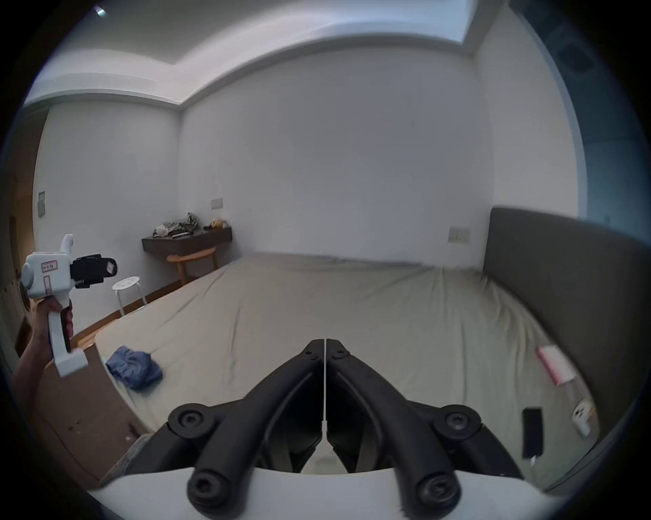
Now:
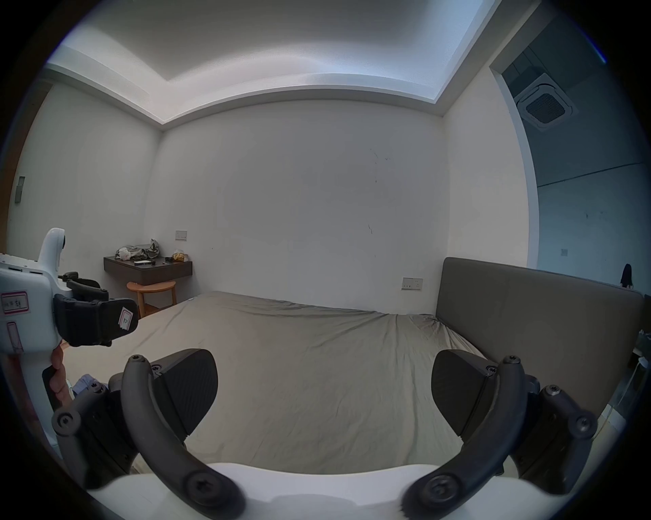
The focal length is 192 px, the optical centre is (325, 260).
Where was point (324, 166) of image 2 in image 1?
[355, 114]
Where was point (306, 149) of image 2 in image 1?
[334, 100]
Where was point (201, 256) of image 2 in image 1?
[240, 220]
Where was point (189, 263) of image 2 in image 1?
[228, 229]
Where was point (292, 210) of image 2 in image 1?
[328, 162]
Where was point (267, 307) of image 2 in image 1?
[309, 263]
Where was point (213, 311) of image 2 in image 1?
[255, 271]
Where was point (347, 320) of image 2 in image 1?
[392, 272]
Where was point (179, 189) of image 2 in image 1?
[208, 160]
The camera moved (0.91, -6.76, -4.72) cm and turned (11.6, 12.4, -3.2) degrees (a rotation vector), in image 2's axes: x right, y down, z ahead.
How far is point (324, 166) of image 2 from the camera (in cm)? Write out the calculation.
Same point in image 1: (355, 114)
Lens distortion: too large to triangulate
Depth by eye ≈ 143.7 cm
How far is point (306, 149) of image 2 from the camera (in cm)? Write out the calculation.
Same point in image 1: (334, 100)
Lens distortion: too large to triangulate
Depth by eye ≈ 143.8 cm
